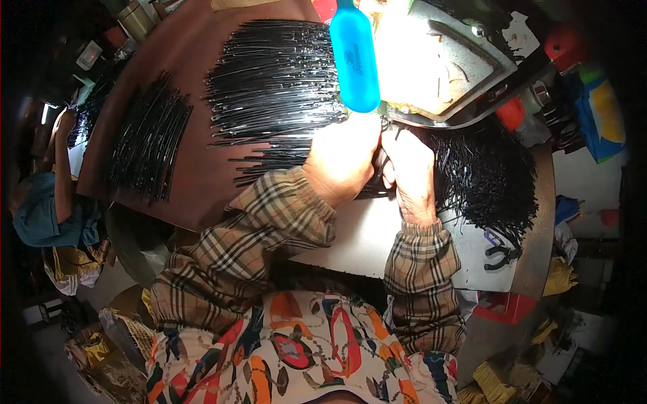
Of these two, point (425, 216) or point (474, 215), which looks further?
point (474, 215)

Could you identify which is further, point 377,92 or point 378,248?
point 378,248

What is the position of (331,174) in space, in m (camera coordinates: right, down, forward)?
(0.011, -0.039, 0.202)

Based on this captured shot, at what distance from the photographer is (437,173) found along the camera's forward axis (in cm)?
32.2

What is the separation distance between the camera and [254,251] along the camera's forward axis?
0.686ft

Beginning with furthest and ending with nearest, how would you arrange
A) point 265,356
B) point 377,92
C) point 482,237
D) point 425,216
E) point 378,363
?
point 482,237, point 425,216, point 378,363, point 265,356, point 377,92

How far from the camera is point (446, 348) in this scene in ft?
0.664

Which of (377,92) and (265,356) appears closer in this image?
(377,92)

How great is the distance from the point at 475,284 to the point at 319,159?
0.413m

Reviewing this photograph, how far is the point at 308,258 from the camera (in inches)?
12.07

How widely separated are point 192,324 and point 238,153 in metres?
0.259

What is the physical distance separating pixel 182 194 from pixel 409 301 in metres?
0.410

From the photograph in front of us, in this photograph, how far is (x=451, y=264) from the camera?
9.43 inches

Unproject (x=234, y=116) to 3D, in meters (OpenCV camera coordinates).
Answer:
(-0.142, -0.160, 0.292)

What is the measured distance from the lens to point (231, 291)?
0.215 metres

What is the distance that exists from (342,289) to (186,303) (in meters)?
0.314

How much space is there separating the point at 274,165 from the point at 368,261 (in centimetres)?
20.9

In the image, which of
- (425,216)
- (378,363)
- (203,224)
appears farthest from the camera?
(203,224)

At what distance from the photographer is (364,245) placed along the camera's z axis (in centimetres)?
31.7

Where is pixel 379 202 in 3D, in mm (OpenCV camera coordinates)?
(93, -18, 323)

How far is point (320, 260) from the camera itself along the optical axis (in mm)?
309

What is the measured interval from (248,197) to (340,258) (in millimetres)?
174

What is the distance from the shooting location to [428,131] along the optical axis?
32.1 centimetres
